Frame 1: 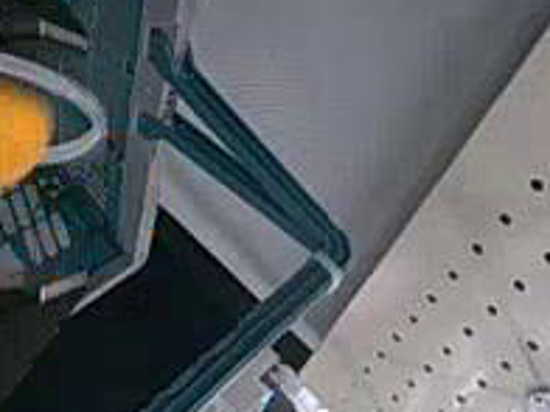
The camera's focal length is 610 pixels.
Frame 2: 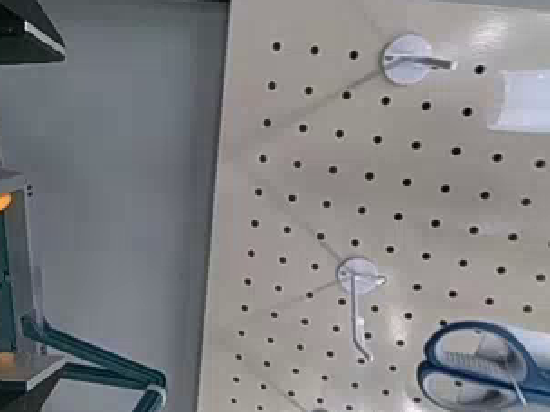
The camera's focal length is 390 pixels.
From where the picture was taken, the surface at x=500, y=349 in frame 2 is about 25.1 cm away.
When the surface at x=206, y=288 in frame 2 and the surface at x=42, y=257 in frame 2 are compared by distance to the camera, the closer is the surface at x=206, y=288 in frame 2.
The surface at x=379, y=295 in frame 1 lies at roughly 40.0 cm from the camera.
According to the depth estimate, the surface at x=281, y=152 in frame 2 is 32.0 cm from the camera.
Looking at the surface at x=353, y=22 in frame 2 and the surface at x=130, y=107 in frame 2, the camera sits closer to the surface at x=353, y=22 in frame 2.
